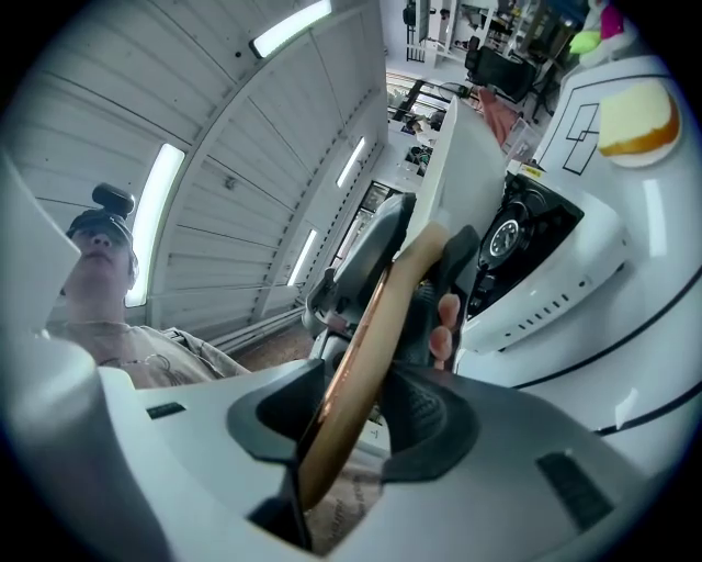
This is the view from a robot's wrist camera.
(1) Tell me the distance from the camera to the point at 363,212. Give it in metres.
Solution: The estimated depth of the point at 363,212 from the camera is 3.86 metres.
(2) Which one is less deep in the scene, the point at 309,240 or the point at 389,182?
Solution: Between the point at 389,182 and the point at 309,240, the nearer to the camera turns out to be the point at 309,240.
(3) Estimate the true distance between the point at 363,212 and the point at 223,280. Give it in metres.
Solution: The distance from the point at 363,212 to the point at 223,280 is 3.25 metres.
(4) Now determine: the point at 200,271 or the point at 236,318, which is farther from the camera?
Solution: Ranking the point at 200,271 and the point at 236,318 by depth, the farther comes out as the point at 236,318.
(5) The point at 344,231 is how far from the camera? Give it in metres.
Solution: The estimated depth of the point at 344,231 from the camera is 3.98 metres.
(6) What's the distance from my viewpoint to the point at 223,280? Give it in metres.
Solution: Seen from the camera, the point at 223,280 lies at a depth of 1.97 metres.
